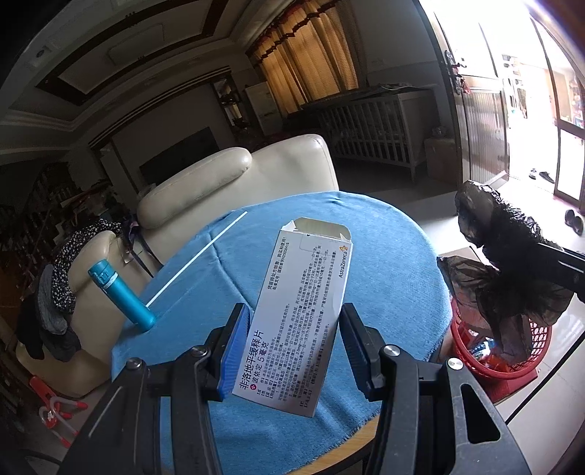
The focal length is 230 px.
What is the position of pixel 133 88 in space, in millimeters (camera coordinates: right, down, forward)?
(-2937, -3005, 2523)

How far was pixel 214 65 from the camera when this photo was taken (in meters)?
3.117

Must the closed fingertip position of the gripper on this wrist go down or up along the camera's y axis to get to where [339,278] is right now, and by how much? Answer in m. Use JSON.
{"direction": "up", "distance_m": 0.019}

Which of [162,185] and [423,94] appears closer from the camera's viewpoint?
[162,185]

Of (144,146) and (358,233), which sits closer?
(358,233)

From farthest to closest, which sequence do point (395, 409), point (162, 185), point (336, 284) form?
point (162, 185) → point (336, 284) → point (395, 409)

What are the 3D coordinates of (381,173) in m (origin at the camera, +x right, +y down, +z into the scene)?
(0.932, -0.804, 2.107)

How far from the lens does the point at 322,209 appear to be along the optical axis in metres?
0.648

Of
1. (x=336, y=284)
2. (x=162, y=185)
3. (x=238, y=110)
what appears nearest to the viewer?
(x=336, y=284)

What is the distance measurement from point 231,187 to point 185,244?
28.7 cm

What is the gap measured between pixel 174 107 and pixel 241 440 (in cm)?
488.3

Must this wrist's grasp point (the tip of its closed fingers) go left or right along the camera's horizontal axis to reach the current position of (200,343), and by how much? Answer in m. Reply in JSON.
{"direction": "left", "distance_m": 0.181}

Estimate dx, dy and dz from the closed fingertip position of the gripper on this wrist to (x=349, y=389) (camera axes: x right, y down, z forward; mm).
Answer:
(74, 144, 112)

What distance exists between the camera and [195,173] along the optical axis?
2.468 feet

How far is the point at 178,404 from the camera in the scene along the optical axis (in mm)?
49

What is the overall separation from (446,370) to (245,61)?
5.235 meters

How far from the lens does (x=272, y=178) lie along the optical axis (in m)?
0.884

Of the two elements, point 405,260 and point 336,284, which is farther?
point 405,260

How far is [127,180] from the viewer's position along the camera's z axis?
10.953 ft

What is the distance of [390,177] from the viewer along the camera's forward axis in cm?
198.4

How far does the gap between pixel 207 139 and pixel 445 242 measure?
434.2 centimetres

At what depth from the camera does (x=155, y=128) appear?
3.285 metres

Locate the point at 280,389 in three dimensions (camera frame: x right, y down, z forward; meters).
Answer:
(-0.006, 0.071, 0.100)

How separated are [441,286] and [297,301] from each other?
0.308 meters

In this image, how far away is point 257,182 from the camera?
871 mm

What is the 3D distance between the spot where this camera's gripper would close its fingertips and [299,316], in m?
0.016

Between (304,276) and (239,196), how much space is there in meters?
0.805
